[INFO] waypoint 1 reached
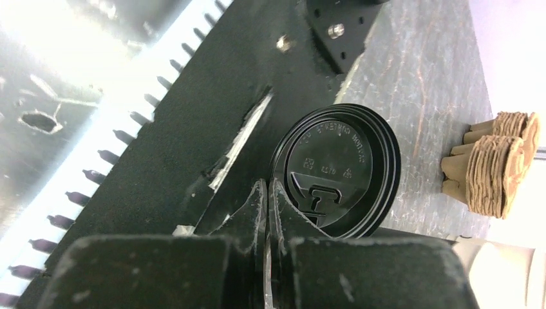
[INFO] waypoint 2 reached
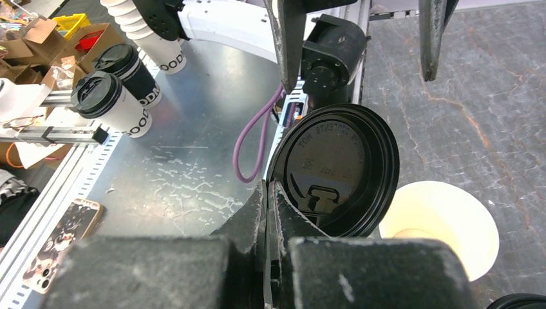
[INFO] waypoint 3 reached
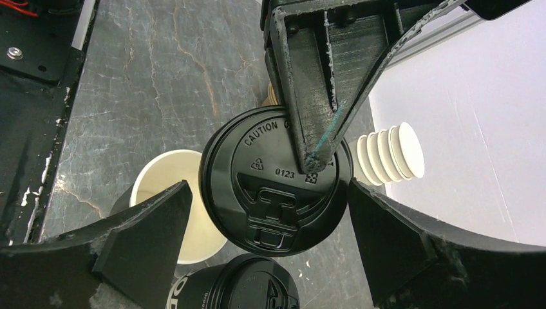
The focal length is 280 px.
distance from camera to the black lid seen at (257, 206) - 14.7 cm
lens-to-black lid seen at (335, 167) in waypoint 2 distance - 17.5 cm
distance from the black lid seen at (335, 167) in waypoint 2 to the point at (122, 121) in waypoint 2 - 45.6 cm
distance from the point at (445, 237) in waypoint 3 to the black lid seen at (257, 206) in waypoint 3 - 9.1 cm
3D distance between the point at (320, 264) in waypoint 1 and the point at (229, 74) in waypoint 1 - 14.6 cm
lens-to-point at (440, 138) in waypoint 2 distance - 39.0 cm
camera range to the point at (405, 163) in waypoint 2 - 38.5 cm
